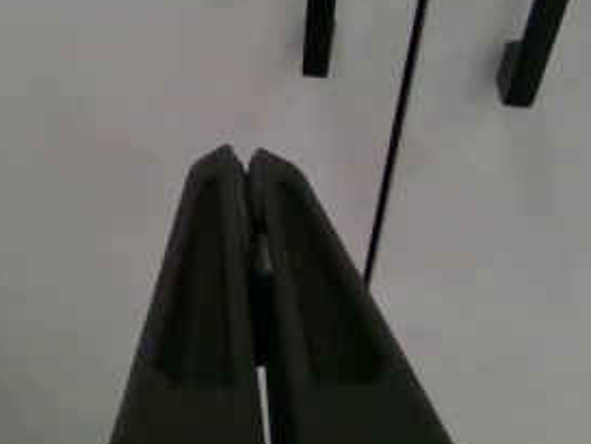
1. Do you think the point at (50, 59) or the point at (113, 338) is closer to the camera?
The point at (50, 59).
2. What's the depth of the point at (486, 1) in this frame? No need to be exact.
12 inches.
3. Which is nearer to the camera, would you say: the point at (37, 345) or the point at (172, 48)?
The point at (172, 48).
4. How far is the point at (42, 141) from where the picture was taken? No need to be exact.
14 inches.
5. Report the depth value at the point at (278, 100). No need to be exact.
13 inches.
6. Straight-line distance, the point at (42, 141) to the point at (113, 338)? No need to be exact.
6 inches.
